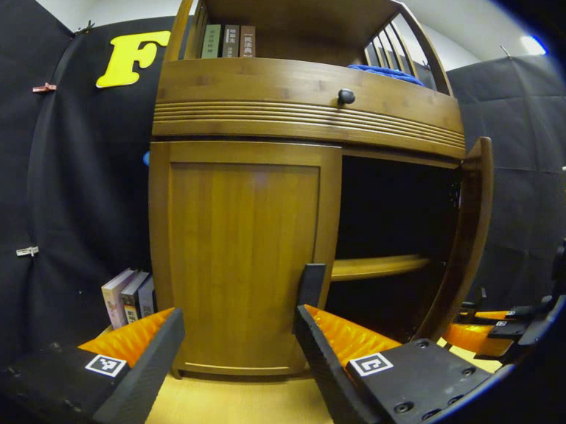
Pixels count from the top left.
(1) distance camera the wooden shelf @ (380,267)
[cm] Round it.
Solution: It's 41 centimeters away.
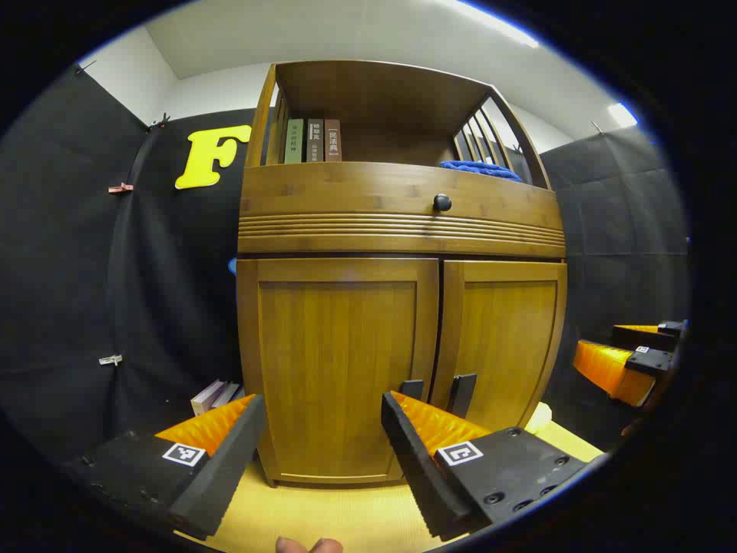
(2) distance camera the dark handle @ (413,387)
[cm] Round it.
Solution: It's 30 centimeters away.
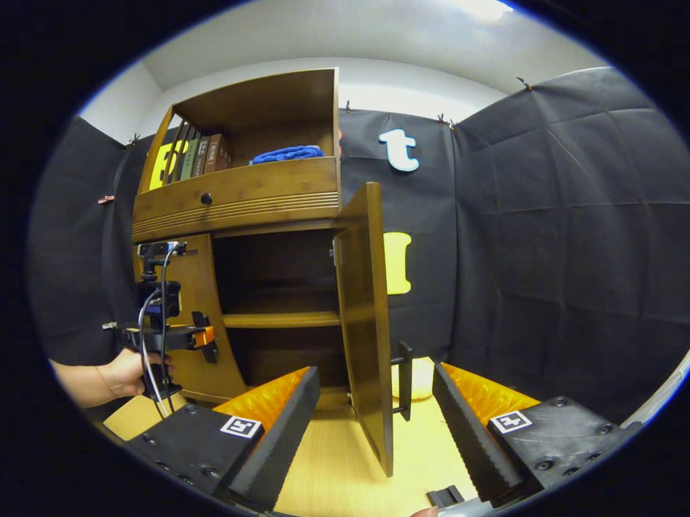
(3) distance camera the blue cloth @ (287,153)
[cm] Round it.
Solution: It's 55 centimeters away.
